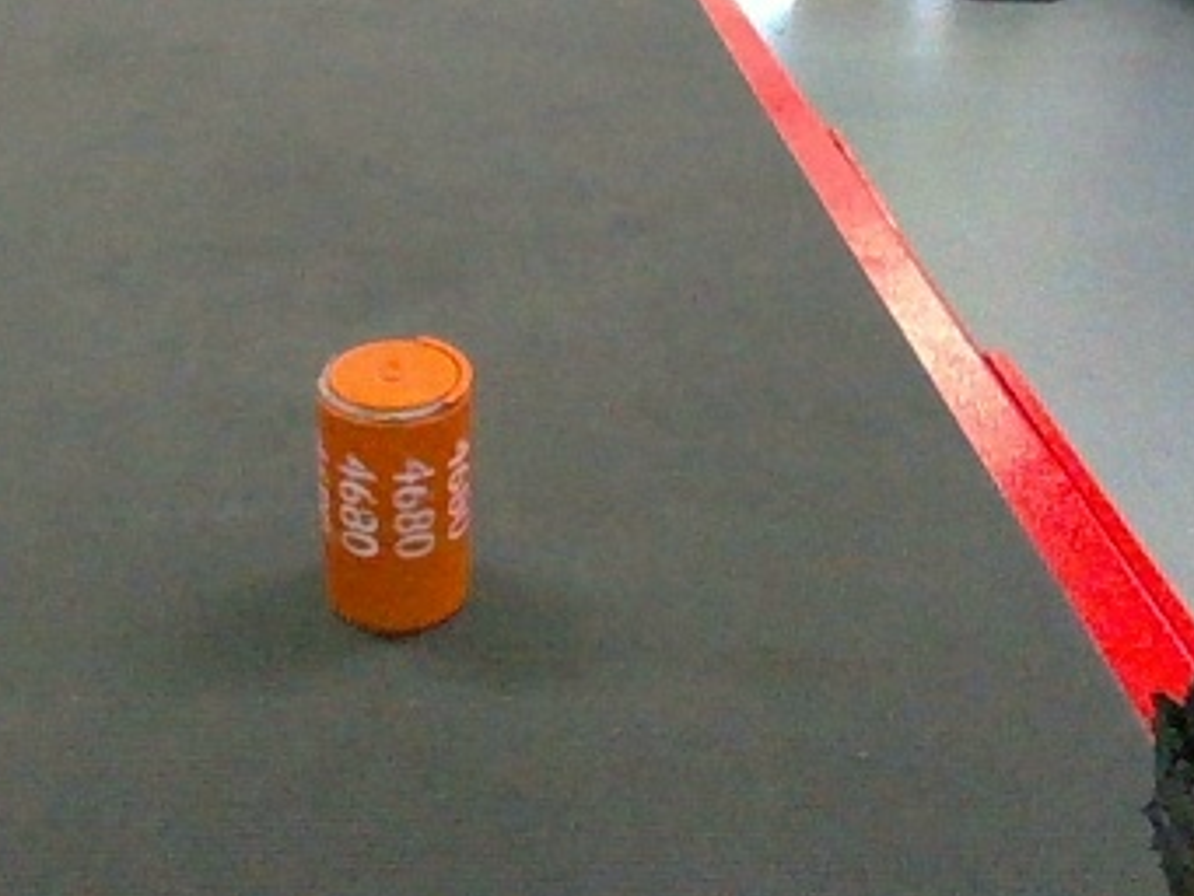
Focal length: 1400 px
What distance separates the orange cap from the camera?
roughly 39.4 centimeters
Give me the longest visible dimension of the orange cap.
roughly 8.8 centimeters
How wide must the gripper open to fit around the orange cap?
roughly 4.4 centimeters
